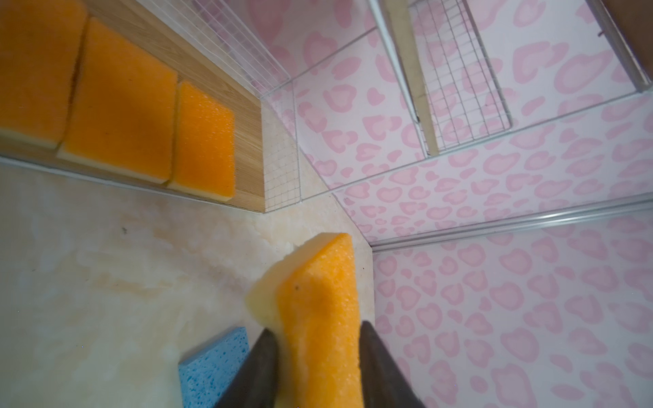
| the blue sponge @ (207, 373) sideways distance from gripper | 107 millimetres left |
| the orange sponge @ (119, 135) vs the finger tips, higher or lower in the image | higher |
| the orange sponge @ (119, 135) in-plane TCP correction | 160 millimetres left, 51 millimetres up |
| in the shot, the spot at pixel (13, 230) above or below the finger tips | above |
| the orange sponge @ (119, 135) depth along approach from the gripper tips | 131 millimetres |
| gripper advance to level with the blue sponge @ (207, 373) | 71 millimetres |
